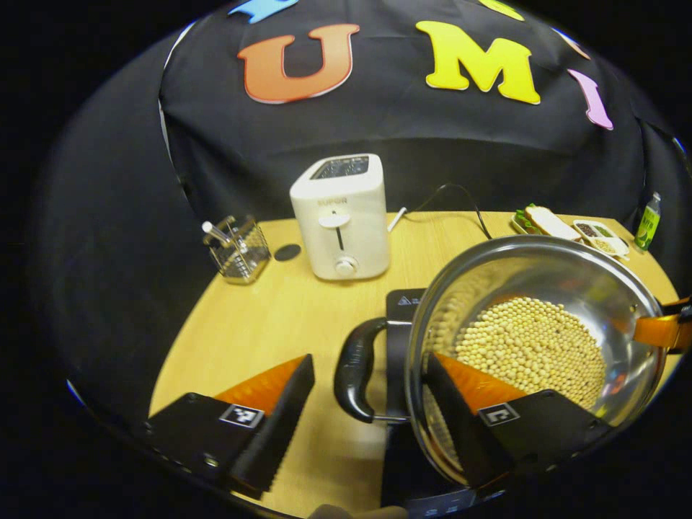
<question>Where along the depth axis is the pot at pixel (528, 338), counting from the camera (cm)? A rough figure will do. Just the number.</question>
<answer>16</answer>
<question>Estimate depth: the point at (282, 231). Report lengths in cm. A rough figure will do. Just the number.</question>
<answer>49</answer>
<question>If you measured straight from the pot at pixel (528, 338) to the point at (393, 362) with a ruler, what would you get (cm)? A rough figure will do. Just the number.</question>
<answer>13</answer>
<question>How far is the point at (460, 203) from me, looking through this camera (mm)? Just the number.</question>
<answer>533</answer>
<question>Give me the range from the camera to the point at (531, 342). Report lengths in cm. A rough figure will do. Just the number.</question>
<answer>15</answer>
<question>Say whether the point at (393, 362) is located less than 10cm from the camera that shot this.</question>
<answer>No</answer>
